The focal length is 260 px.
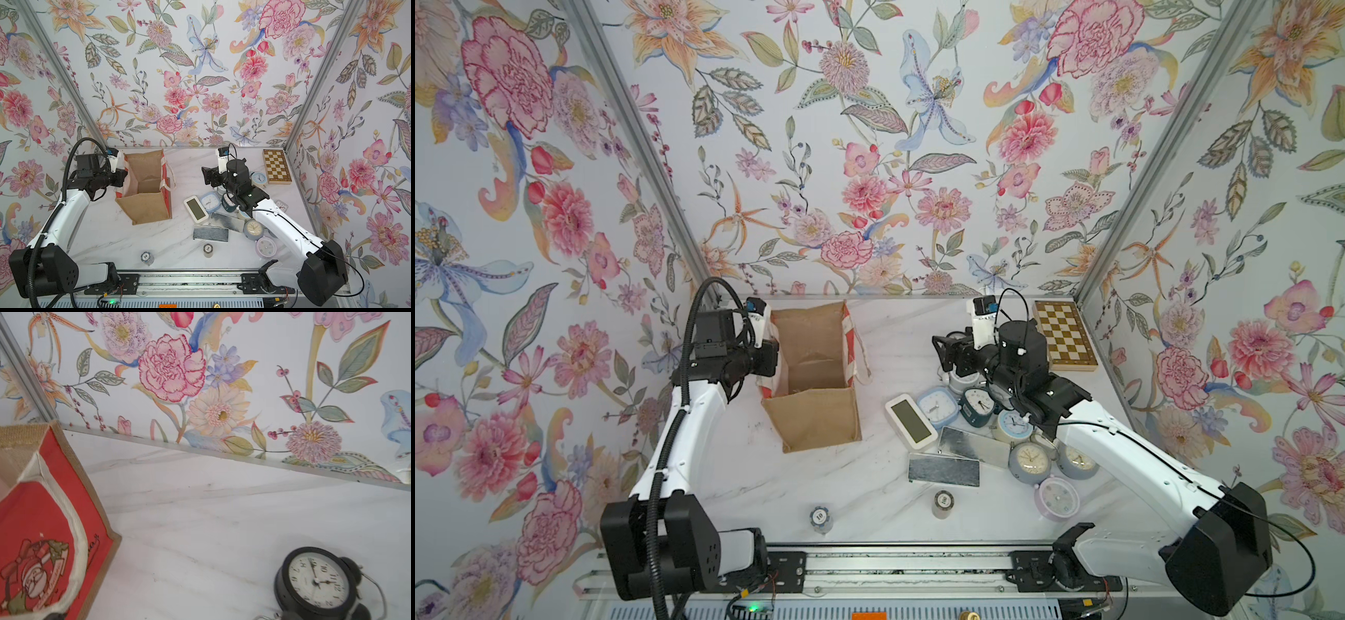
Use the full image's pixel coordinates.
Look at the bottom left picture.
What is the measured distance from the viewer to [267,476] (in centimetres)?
50.9

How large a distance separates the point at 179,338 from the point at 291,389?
0.701 ft

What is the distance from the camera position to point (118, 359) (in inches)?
21.35

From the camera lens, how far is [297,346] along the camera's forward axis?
43.0 centimetres

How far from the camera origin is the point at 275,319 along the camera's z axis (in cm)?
41.7

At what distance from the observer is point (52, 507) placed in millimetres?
251

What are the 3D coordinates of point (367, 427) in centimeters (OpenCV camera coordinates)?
(26.2, -5.7, 47.0)

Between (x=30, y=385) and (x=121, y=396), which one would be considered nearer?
(x=121, y=396)

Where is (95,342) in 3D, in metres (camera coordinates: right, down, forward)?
(-0.236, -0.244, 0.536)

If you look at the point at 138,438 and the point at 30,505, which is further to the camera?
the point at 138,438

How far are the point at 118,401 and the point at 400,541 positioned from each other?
584 millimetres

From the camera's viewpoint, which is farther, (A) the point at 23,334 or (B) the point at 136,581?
(A) the point at 23,334

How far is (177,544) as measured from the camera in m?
0.421

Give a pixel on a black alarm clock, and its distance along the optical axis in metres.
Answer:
(315, 585), 0.326 metres

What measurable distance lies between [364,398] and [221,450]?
263 mm

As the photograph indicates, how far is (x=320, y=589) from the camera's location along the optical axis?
323 millimetres

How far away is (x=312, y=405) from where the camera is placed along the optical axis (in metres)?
0.475

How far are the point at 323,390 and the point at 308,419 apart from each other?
0.053 m
